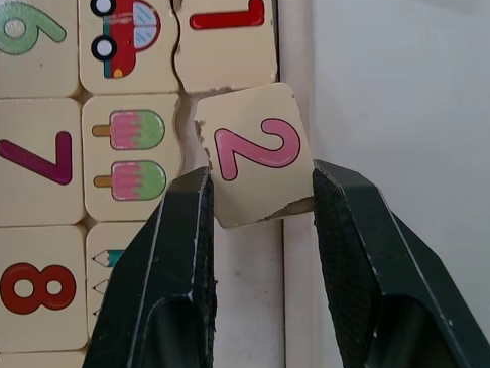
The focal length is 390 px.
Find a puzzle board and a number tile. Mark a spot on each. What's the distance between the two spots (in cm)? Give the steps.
Puzzle board: pixel (249, 257), depth ≈ 11.1 cm
Number tile: pixel (252, 133), depth ≈ 9.9 cm
Gap in the image plane ≈ 3.4 cm
Depth gap = 11.1 - 9.9 = 1.2 cm
Straight-line distance = √(gap in the image plane² + depth gap²) = √(3.4² + 1.2²) = 3.6 cm
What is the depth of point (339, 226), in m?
0.077
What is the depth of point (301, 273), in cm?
11.1
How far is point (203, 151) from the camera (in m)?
0.110
